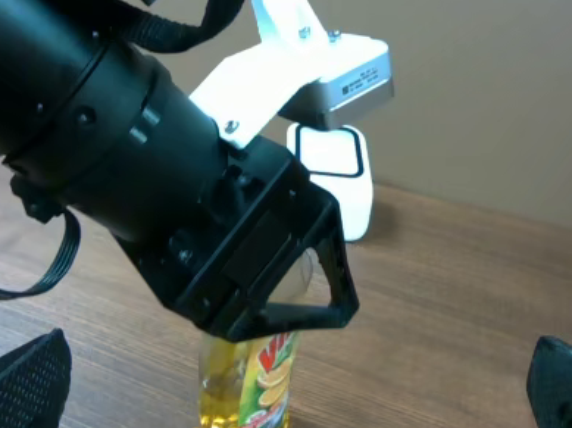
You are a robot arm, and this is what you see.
Identify whether the bottle @ (247, 366) is left or right of the gripper in the image. left
What's the remaining forward stroke to the bottle @ (247, 366)? Give it in cm. 9.6
I'm the arm. In my wrist camera, how far is the bottle @ (247, 366) above or below where I'm pointing? Give it in cm. down: 10.0
